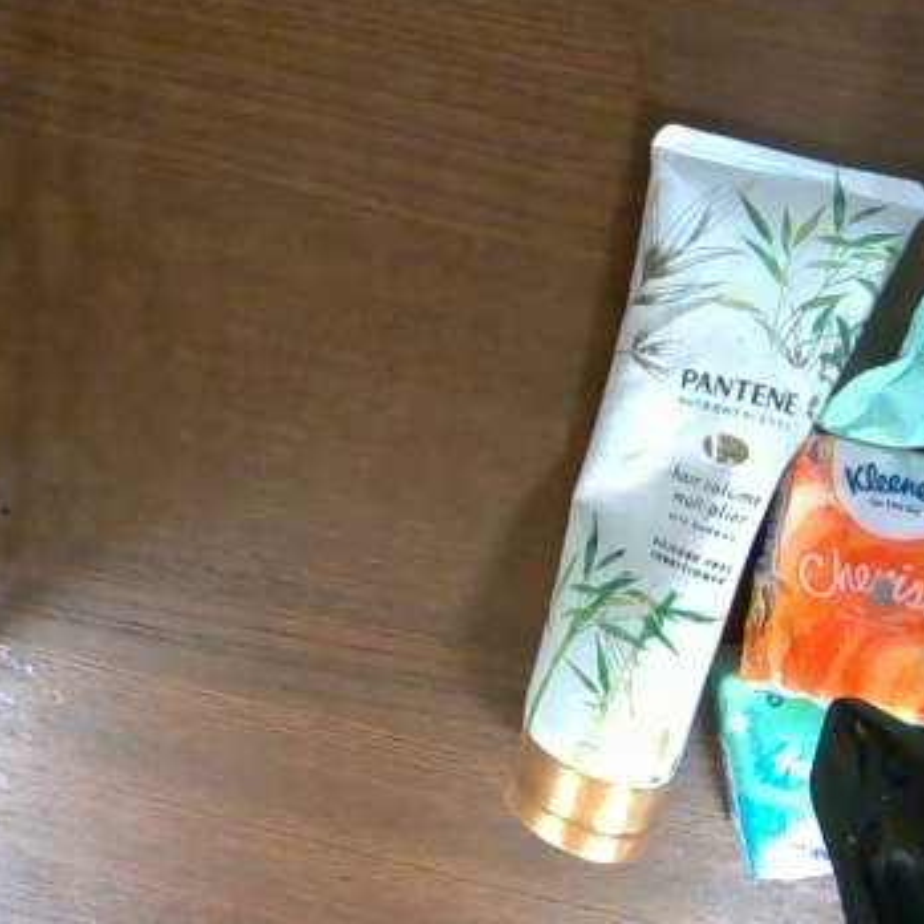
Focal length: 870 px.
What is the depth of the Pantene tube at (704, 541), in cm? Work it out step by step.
Real span ≈ 21.3 cm
Edges: (630, 860), (795, 157)
Span in the image = √((795 - 630)² + (860 - 157)²) = 722 px
Distance = focal length · real span / span in the image = 870 · 21.3 / 722 = 25.7 cm
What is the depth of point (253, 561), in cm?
30.2
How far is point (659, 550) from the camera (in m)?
0.245
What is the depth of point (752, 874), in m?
0.278
